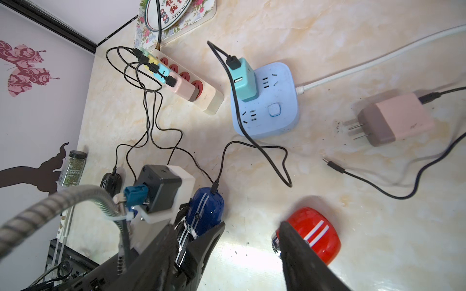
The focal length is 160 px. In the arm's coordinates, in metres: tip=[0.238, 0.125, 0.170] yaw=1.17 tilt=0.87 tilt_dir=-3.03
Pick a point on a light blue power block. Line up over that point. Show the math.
Light blue power block: pixel (272, 110)
Spot straight below the gripper: (285, 207)
Error right in the image ≈ -0.001 m
Error up in the image ≈ 0.122 m
Image right, in the arm's axes = (cos(yaw), sin(yaw)) = (cos(1.17), sin(1.17)) = (0.390, 0.921)
Image up, in the arm's axes = (-sin(yaw), cos(yaw)) = (-0.921, 0.390)
Move = error right * image right + error up * image up = -0.001 * (0.390, 0.921) + 0.122 * (-0.921, 0.390) = (-0.113, 0.047) m
Target = tip + move = (0.238, 0.125) + (-0.113, 0.047) = (0.125, 0.172) m
Length of the move = sqrt((-0.113)^2 + 0.047^2) = 0.122 m
Lined up to begin with (within 0.02 m)? 0.122 >= 0.02, so no
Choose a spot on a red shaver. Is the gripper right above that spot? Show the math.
Red shaver: pixel (315, 234)
Spot straight below the gripper: (285, 207)
Error right in the image ≈ 0.036 m
Error up in the image ≈ -0.022 m
Image right, in the arm's axes = (cos(yaw), sin(yaw)) = (cos(1.17), sin(1.17)) = (0.390, 0.921)
Image up, in the arm's axes = (-sin(yaw), cos(yaw)) = (-0.921, 0.390)
Move = error right * image right + error up * image up = 0.036 * (0.390, 0.921) + (-0.022) * (-0.921, 0.390) = (0.034, 0.025) m
Target = tip + move = (0.238, 0.125) + (0.034, 0.025) = (0.272, 0.150) m
Length of the move = sqrt(0.034^2 + 0.025^2) = 0.042 m
Lined up (within 0.02 m)? 0.042 >= 0.02, so no
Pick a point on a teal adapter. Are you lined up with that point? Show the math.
Teal adapter: pixel (243, 78)
Spot straight below the gripper: (285, 207)
Error right in the image ≈ -0.024 m
Error up in the image ≈ 0.152 m
Image right, in the arm's axes = (cos(yaw), sin(yaw)) = (cos(1.17), sin(1.17)) = (0.390, 0.921)
Image up, in the arm's axes = (-sin(yaw), cos(yaw)) = (-0.921, 0.390)
Move = error right * image right + error up * image up = -0.024 * (0.390, 0.921) + 0.152 * (-0.921, 0.390) = (-0.149, 0.037) m
Target = tip + move = (0.238, 0.125) + (-0.149, 0.037) = (0.089, 0.162) m
Length of the move = sqrt((-0.149)^2 + 0.037^2) = 0.154 m
Lined up (within 0.02 m)? 0.154 >= 0.02, so no
